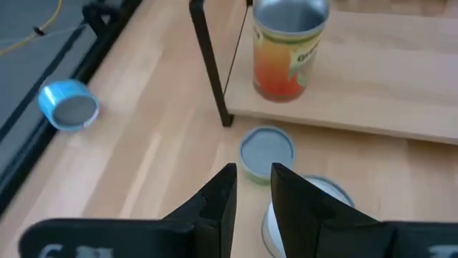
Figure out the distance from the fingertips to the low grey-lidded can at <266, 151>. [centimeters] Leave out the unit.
16.8
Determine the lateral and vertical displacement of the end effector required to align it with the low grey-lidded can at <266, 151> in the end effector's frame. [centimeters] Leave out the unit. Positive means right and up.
(3.1, -6.0)
